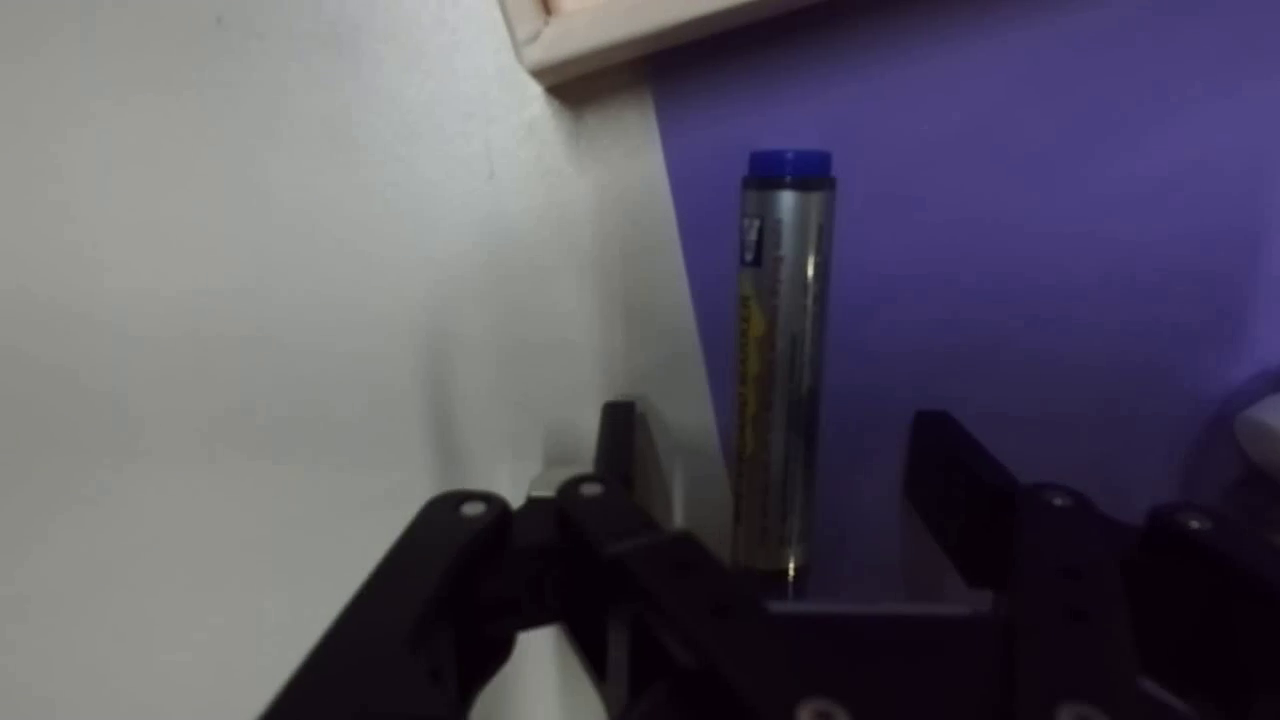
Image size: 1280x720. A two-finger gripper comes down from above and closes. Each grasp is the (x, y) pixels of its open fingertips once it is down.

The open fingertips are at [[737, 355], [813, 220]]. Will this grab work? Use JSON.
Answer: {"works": false, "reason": "too_narrow"}

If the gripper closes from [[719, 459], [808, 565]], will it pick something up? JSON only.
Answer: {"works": false, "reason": "finger_hits_object"}

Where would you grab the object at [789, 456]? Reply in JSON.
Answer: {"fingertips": [[681, 378], [860, 377]]}

